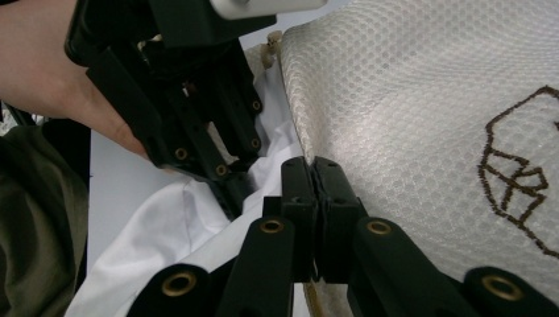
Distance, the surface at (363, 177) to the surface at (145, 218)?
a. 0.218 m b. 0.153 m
b
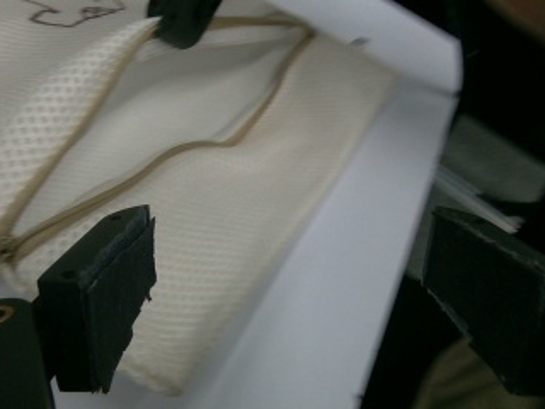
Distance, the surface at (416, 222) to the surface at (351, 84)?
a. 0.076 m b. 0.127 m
b
